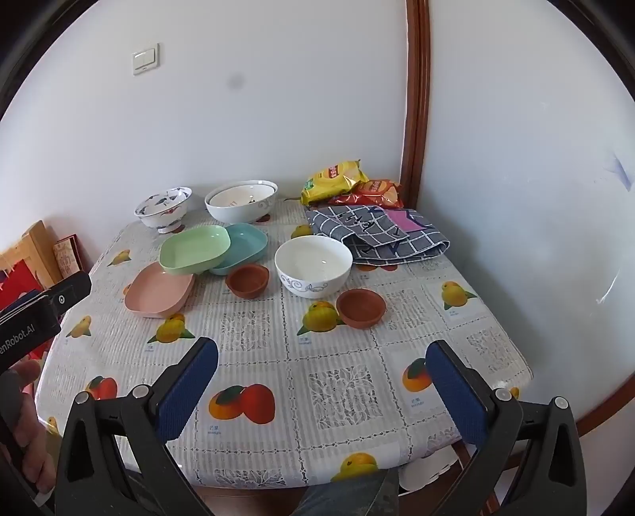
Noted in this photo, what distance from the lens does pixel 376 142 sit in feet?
2.27

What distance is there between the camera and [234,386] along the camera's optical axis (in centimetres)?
27.2

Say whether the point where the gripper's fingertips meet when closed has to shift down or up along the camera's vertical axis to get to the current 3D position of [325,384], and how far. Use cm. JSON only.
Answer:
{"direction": "down", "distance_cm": 10.4}

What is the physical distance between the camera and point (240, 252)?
487mm

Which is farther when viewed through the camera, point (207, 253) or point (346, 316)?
point (207, 253)

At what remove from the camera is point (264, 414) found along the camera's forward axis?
0.806ft

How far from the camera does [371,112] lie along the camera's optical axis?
2.062ft

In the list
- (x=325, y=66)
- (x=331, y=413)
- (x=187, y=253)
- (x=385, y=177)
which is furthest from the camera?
(x=385, y=177)

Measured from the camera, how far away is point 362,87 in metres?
0.57

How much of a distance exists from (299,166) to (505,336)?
68.5cm

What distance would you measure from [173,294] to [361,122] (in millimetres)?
683

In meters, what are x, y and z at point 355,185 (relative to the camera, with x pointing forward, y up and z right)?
(0.586, 0.215, 0.082)

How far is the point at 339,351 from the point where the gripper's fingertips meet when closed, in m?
0.20

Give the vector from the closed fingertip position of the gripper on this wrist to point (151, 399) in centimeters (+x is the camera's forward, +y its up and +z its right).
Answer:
(-7.5, -0.3, -5.4)

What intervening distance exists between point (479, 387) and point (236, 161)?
2.458 feet

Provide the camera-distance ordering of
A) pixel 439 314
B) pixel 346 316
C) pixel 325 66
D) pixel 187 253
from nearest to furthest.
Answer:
pixel 346 316 → pixel 439 314 → pixel 187 253 → pixel 325 66

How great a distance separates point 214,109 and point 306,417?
2.447 ft

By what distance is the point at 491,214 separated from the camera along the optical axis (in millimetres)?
469

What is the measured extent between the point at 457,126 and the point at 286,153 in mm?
496

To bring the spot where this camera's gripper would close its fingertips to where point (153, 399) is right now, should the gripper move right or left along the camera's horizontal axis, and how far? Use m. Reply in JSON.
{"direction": "left", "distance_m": 0.053}

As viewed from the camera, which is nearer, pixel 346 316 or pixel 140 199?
pixel 346 316

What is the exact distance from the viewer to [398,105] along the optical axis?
622mm

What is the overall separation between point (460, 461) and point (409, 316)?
0.24 m

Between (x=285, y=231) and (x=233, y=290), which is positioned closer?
(x=233, y=290)

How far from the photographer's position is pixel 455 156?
540 millimetres

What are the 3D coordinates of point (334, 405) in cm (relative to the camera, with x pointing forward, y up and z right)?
(25.9, -15.9, 1.3)

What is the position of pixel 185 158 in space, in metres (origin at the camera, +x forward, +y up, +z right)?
(0.593, 0.336, -0.413)
